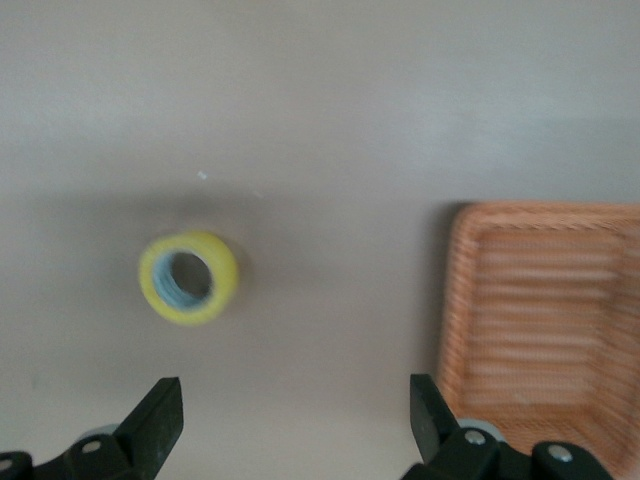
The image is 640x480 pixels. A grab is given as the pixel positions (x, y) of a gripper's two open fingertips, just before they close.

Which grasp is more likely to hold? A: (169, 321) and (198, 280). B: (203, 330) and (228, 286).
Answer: A

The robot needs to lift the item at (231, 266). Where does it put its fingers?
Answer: [[161, 231], [184, 260]]

